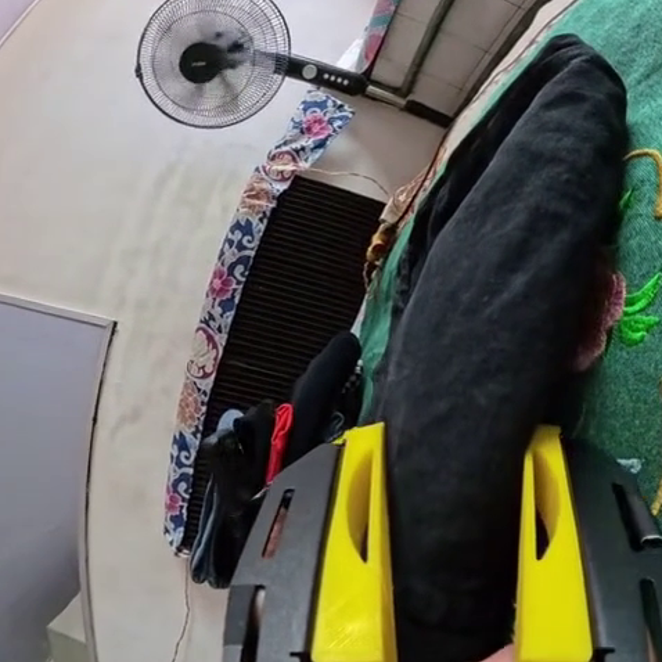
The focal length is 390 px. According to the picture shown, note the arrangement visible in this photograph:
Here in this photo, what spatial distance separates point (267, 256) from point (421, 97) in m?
0.97

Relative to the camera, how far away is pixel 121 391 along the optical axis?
1519 millimetres

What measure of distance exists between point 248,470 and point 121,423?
1.01m

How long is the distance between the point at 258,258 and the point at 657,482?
1466 millimetres

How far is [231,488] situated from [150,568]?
1093 millimetres

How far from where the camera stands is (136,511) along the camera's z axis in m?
1.46

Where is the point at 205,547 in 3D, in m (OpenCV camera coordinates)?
(-0.311, 0.453, 0.787)

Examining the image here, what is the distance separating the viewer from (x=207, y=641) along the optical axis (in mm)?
1356

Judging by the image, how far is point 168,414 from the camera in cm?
151.1

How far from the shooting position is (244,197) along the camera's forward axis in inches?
58.34

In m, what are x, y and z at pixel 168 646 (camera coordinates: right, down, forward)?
(-0.863, 1.293, 1.355)

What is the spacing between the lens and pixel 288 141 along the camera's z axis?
1.54m

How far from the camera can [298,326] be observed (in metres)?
1.46

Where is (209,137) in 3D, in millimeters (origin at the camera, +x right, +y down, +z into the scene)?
(-560, -837, 1646)

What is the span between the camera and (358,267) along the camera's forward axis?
1.50 m

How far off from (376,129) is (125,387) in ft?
4.79

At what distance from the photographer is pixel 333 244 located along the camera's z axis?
1497mm

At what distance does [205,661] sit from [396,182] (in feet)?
7.27
